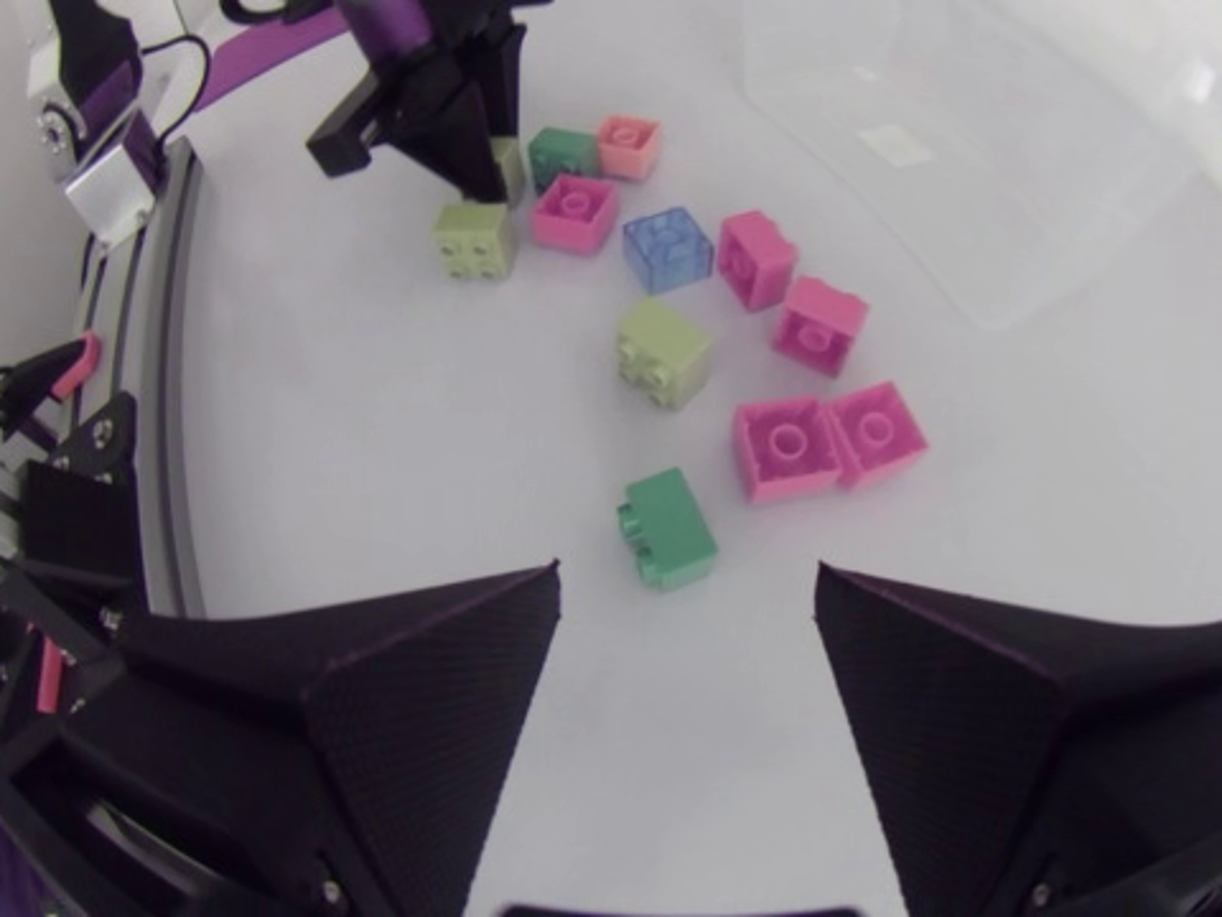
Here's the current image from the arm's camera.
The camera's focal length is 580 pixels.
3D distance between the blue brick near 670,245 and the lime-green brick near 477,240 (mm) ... 85
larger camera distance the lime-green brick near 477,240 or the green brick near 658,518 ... lime-green brick
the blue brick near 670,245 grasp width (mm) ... 36
